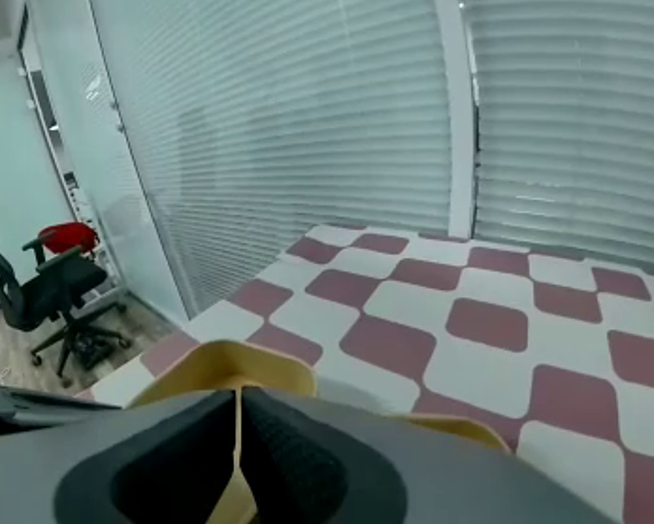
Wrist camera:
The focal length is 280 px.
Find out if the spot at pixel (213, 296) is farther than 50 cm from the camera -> yep
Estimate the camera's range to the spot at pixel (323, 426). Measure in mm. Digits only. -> 80
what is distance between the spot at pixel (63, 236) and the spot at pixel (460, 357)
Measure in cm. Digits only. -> 203.6
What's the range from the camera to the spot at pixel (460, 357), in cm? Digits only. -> 26.3
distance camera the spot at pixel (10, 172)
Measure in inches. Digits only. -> 53.2
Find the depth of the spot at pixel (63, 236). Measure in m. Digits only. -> 1.278
